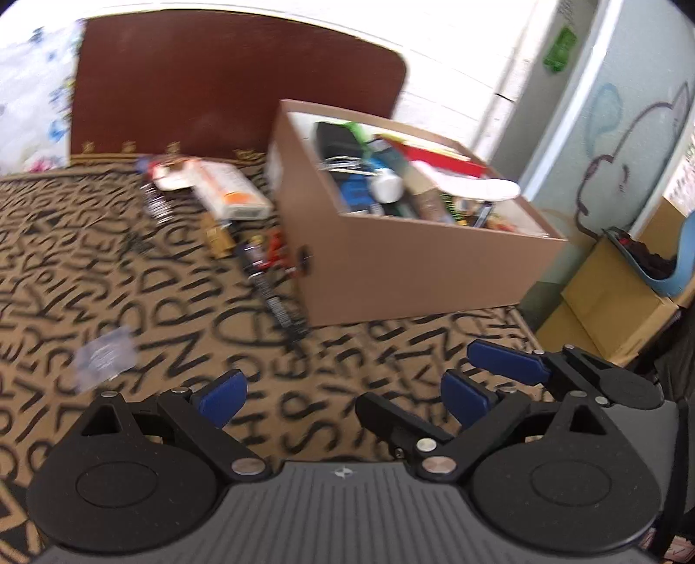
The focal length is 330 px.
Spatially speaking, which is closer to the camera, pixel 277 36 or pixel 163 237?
pixel 163 237

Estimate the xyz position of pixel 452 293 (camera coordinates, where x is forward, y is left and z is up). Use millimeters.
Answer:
(309, -110, 1)

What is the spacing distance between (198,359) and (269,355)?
56 millimetres

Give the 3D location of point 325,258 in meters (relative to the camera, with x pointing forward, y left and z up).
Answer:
(0.228, 0.012, 0.025)

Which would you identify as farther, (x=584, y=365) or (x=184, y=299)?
(x=184, y=299)

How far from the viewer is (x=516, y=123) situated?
4.619 ft

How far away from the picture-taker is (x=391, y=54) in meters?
0.36

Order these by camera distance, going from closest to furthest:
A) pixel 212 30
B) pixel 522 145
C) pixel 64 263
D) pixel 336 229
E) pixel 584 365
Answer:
pixel 584 365
pixel 336 229
pixel 64 263
pixel 212 30
pixel 522 145

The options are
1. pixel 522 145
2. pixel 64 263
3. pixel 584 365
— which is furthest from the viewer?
pixel 522 145

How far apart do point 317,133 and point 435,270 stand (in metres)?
0.20

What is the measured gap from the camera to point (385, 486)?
2.14 inches

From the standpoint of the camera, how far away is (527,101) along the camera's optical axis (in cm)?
130.8

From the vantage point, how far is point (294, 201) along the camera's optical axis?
0.29 m

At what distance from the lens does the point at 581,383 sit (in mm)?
128

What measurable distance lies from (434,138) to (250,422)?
1.541 ft

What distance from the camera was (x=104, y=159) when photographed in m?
0.36

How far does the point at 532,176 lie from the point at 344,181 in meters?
0.54

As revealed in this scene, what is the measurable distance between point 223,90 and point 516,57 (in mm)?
508

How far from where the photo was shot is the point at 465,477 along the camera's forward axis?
57 millimetres

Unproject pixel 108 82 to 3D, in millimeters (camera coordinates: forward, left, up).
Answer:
(285, 326, 296)

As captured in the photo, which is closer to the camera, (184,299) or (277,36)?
(184,299)

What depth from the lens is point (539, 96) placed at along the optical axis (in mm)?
1292

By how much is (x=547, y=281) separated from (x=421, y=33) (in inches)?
34.77
